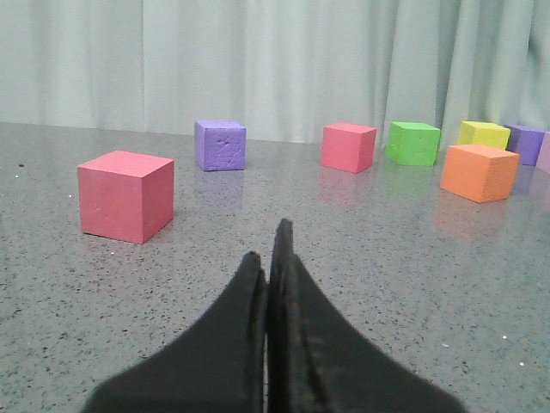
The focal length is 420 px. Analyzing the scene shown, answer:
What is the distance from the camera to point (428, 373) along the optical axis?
241 millimetres

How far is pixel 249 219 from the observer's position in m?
0.43

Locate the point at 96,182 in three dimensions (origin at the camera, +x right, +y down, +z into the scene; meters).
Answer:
(-0.150, -0.004, 0.354)

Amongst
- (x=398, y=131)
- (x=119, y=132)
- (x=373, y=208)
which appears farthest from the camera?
(x=119, y=132)

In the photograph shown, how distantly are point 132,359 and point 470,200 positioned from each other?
1.473ft

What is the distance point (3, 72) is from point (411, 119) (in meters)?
0.73

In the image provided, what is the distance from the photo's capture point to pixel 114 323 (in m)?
0.26

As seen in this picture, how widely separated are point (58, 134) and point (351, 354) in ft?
2.47

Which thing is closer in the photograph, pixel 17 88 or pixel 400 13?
pixel 400 13

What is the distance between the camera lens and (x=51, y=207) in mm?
423

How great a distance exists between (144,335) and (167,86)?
578mm

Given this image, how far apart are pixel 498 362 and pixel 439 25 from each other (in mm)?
629

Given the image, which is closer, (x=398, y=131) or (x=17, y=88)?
(x=398, y=131)

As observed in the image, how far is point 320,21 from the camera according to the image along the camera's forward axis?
2.355 ft

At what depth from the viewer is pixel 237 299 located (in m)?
0.09

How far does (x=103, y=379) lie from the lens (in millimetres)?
220

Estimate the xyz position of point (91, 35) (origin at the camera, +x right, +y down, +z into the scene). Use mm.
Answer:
(-313, -258, 723)

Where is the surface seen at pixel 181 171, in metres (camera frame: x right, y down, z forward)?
(-0.126, -0.021, 0.567)

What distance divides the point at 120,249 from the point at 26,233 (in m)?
0.09

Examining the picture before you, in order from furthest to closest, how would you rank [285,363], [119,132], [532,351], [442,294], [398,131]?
1. [119,132]
2. [398,131]
3. [442,294]
4. [532,351]
5. [285,363]

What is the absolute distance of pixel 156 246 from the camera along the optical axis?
36.1 centimetres

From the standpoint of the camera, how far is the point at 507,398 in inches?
8.93

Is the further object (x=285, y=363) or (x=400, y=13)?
(x=400, y=13)
